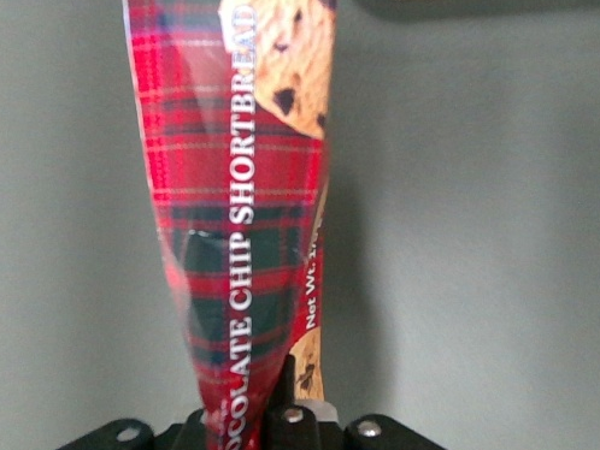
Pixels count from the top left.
The camera sees the surface at (259, 444) at a depth of 10.6 centimeters.
The real-world distance between the surface at (50, 289) and the surface at (248, 255) is approximately 22.1 centimeters.
The direct distance between the surface at (259, 444) and the surface at (253, 349) works out to 2.6 centimeters.
